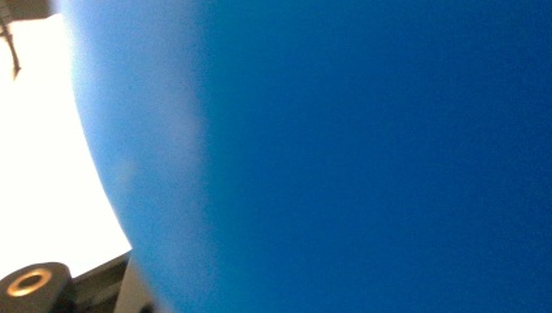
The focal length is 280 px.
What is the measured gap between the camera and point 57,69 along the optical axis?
38.8cm

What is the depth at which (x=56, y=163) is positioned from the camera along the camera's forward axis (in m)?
0.280

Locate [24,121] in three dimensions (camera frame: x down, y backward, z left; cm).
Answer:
(-3.8, -31.7, 28.4)

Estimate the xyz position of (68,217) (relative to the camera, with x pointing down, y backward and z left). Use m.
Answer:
(0.053, -0.242, 0.178)

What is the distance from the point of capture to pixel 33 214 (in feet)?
0.794

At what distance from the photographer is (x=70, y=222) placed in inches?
9.40

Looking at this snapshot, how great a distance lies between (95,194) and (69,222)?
3.0 cm

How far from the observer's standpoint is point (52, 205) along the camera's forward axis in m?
0.248

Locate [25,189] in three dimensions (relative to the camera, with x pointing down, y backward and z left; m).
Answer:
(0.031, -0.258, 0.230)

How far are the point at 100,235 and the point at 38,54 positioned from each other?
13.64 inches

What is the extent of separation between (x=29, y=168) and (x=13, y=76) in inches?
7.36

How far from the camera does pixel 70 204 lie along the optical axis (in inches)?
9.86

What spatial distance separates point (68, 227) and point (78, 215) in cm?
1.2

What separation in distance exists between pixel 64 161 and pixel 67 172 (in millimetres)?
18

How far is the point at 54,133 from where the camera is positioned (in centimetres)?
30.7

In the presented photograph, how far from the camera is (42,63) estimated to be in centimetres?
39.7

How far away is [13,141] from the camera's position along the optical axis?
29.6 centimetres
